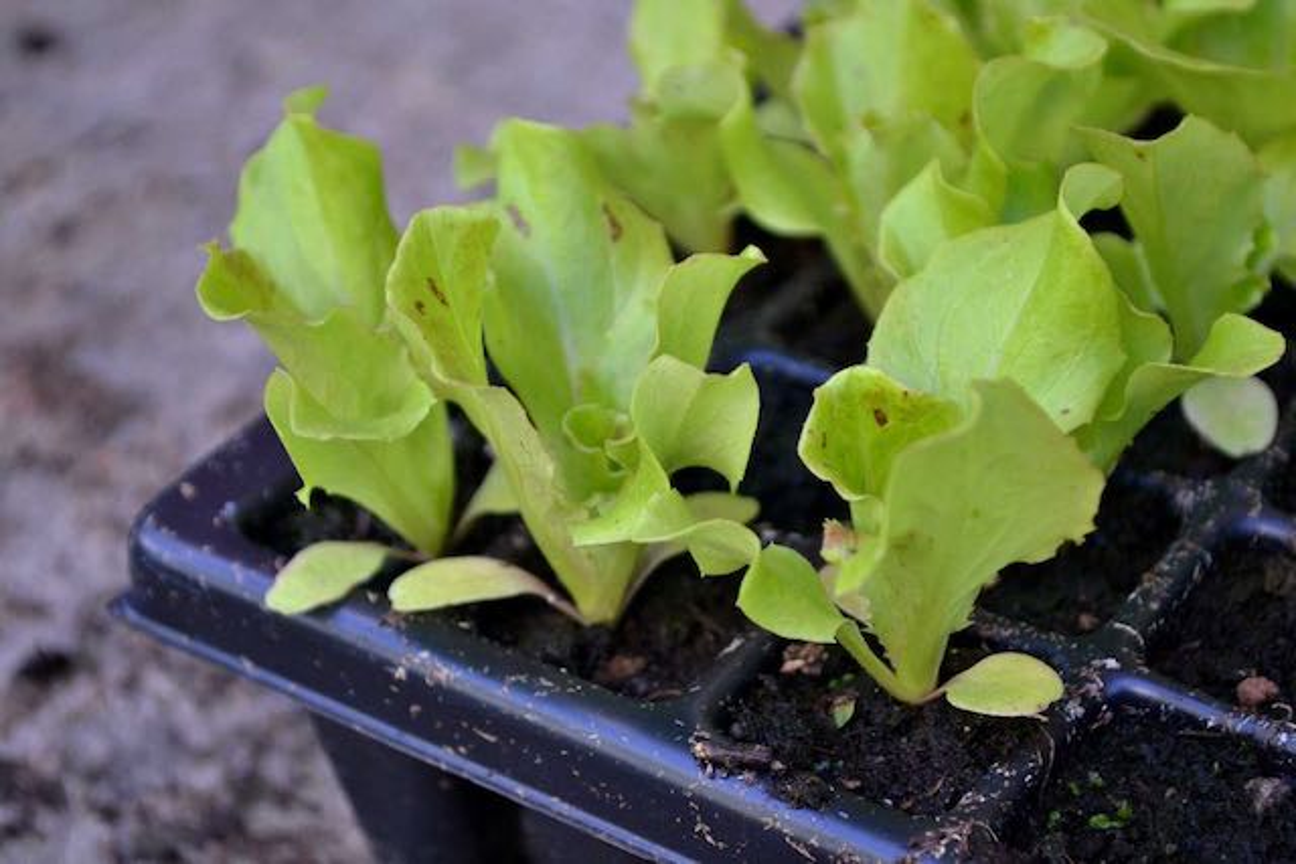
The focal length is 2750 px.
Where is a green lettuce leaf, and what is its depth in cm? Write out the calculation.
Pixel: (582, 365)
Endpoints: (497, 134), (663, 559)
Apparent size = sqrt((663 - 497)**2 + (559 - 134)**2) = 456 px
Physical size ~ 5.6 cm
Depth = focal length * physical size / apparent size = 2750 * 5.6 / 456 = 33.8 cm
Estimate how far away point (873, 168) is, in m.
0.362
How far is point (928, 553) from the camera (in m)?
0.301
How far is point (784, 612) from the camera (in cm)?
31.1
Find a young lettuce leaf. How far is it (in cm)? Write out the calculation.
Pixel: (331, 344)
Endpoints: (290, 98), (375, 567)
Apparent size = sqrt((375 - 290)**2 + (567 - 98)**2) = 477 px
Physical size ~ 6.0 cm
Depth = focal length * physical size / apparent size = 2750 * 6.0 / 477 = 34.6 cm
